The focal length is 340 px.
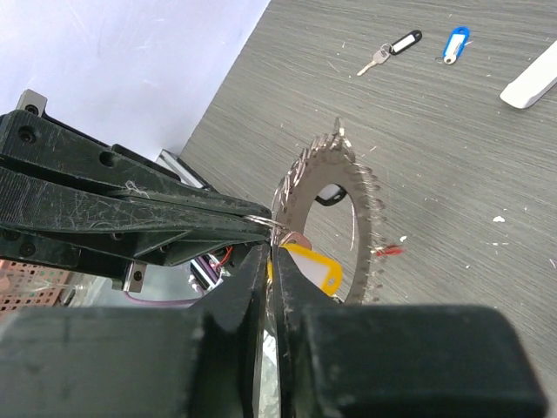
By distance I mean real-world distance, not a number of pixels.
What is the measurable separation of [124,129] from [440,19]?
0.61 meters

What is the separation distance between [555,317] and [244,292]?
0.38 m

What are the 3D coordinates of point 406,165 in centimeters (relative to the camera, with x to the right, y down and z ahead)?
(17.8, -6.4, 45.6)

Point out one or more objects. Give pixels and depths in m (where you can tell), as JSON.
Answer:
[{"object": "yellow key", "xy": [315, 266], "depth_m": 0.171}, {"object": "black key", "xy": [397, 45], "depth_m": 0.502}, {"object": "keyring", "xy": [365, 205]}, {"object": "blue key", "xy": [455, 42], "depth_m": 0.451}]

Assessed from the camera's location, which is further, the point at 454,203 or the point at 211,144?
the point at 211,144

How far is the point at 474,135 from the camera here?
0.41 metres

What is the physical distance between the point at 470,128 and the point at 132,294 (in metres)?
0.69

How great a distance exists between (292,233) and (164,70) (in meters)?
0.66

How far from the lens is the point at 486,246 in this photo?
1.243 ft

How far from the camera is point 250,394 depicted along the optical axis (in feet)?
0.27

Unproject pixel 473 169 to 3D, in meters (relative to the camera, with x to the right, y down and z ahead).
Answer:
(0.239, -0.052, 0.407)

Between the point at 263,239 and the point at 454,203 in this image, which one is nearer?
the point at 263,239

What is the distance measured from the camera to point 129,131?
73.0cm

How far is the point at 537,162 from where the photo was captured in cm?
37.0

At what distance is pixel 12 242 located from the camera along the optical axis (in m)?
0.15

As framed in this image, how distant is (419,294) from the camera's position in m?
0.41

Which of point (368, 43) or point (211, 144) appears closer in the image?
point (368, 43)

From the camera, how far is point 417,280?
16.23 inches
